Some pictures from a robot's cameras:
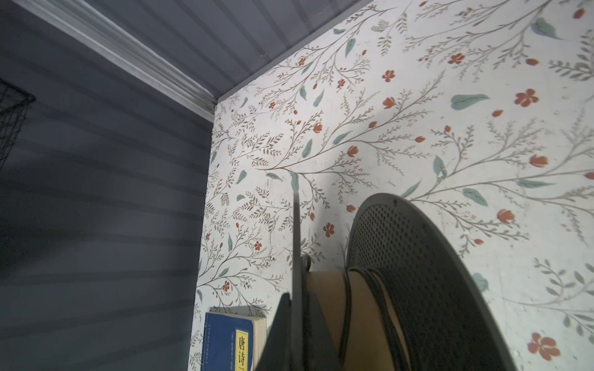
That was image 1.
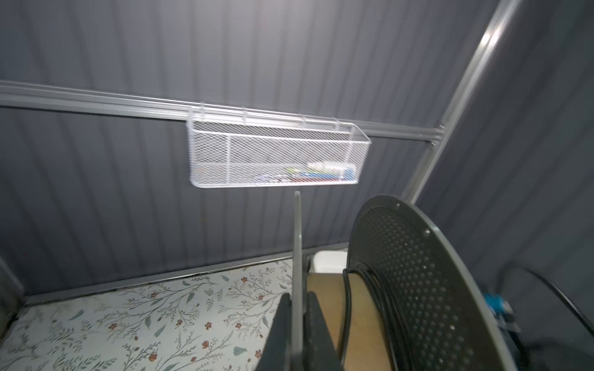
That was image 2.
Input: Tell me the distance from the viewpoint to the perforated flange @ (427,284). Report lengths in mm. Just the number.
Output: 97
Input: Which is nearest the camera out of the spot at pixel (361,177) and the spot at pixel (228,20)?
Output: spot at pixel (228,20)
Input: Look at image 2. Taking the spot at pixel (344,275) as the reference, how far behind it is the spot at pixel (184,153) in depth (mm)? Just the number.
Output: 346
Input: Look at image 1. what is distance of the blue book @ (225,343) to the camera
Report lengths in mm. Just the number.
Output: 307
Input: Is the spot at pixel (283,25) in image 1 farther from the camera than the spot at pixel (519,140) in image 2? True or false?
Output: False
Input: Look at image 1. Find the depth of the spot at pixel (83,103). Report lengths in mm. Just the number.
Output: 359
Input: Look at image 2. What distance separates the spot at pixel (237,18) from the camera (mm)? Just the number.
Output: 389
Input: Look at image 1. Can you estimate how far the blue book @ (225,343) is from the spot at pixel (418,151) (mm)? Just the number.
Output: 360
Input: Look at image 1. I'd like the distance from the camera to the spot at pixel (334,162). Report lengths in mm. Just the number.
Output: 299
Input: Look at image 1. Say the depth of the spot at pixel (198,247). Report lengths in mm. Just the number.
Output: 477
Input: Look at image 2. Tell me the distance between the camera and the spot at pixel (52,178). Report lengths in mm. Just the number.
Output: 419
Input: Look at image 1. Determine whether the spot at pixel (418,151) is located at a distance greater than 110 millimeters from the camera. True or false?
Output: True
